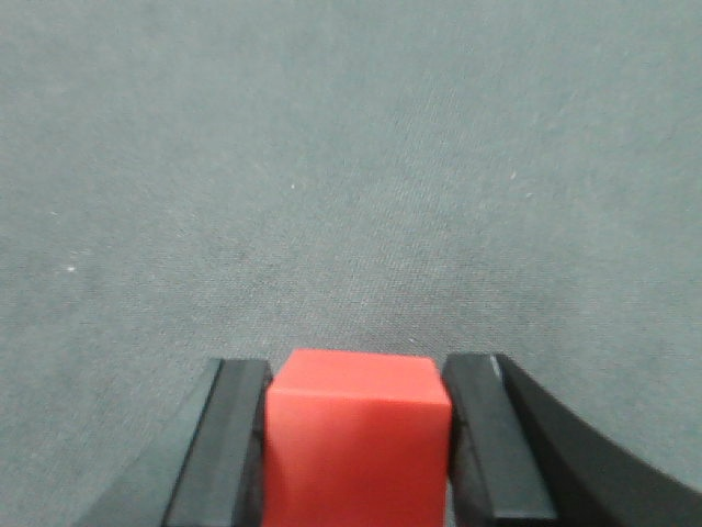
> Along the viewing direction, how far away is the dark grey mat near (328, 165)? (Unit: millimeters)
About 360 mm
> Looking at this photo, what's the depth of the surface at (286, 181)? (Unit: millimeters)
About 355 mm
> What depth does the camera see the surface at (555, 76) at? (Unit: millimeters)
About 392 mm
